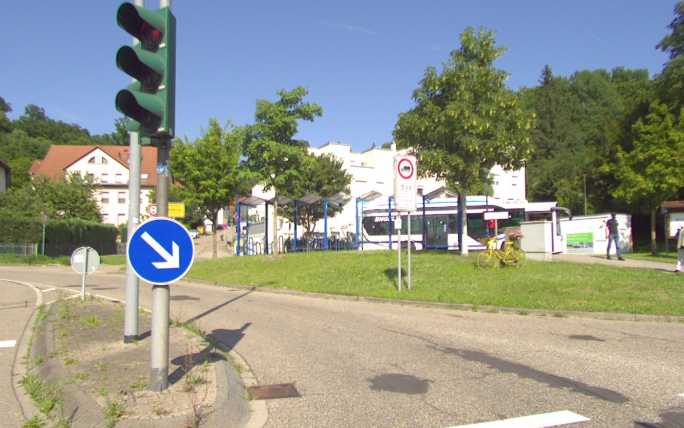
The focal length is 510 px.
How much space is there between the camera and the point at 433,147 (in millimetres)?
20194

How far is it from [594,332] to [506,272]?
23.0 feet

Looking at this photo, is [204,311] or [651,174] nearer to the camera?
[204,311]

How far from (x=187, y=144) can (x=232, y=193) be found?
3257 mm

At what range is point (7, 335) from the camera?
321 inches

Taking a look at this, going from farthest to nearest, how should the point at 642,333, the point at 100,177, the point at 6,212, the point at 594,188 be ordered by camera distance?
1. the point at 100,177
2. the point at 594,188
3. the point at 6,212
4. the point at 642,333

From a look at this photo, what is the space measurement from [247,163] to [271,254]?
187 inches

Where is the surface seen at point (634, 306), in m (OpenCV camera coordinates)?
(6.18, 1.91, 11.10)

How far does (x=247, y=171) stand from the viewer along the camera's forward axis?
71.9 ft

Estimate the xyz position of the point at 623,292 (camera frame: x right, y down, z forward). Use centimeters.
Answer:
(678, 184, 1264)

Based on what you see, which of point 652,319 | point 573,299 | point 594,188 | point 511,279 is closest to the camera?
point 652,319

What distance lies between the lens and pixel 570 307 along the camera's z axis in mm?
11329

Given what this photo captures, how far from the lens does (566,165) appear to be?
70.1 metres

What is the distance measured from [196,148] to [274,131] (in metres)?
4.48

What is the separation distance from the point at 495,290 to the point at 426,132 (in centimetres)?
728

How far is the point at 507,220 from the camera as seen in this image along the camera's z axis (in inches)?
653

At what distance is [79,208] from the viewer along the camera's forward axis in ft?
182

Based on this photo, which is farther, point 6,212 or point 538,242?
point 6,212

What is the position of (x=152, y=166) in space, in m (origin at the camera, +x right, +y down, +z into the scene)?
(-26.96, -6.51, 71.81)

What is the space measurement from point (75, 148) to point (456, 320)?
76035 millimetres

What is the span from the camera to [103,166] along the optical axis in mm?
68805

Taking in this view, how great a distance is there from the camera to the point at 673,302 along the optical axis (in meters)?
11.4

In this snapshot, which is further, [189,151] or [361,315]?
[189,151]
